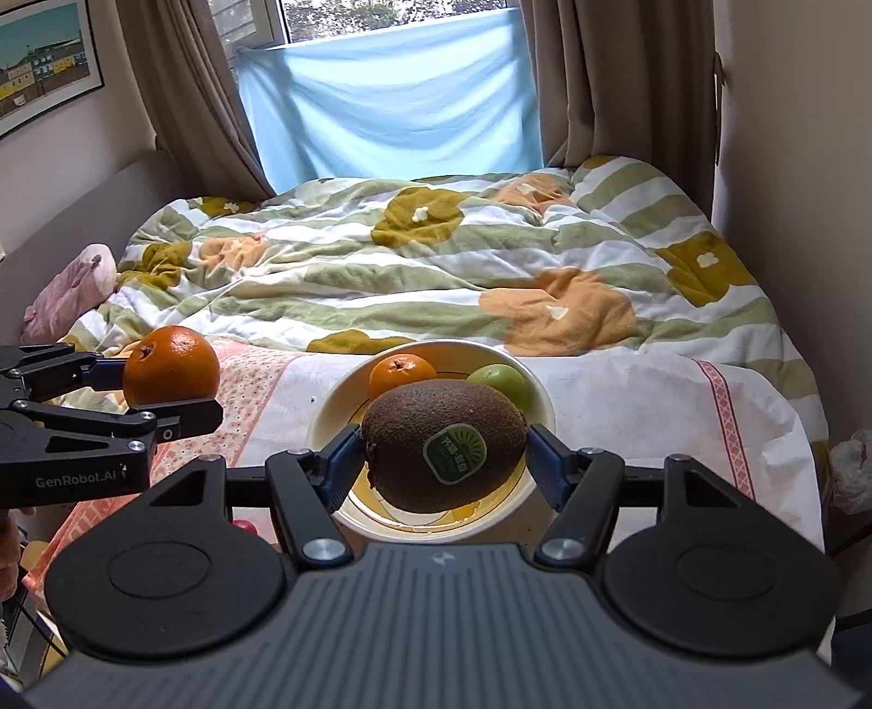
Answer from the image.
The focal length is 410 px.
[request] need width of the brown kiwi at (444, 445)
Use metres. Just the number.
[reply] 0.052
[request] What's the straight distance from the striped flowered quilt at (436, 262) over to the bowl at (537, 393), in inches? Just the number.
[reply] 23.8
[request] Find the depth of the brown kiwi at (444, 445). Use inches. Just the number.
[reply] 4.7
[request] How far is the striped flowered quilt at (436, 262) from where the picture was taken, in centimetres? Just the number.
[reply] 87.9
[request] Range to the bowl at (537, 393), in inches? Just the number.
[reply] 12.5
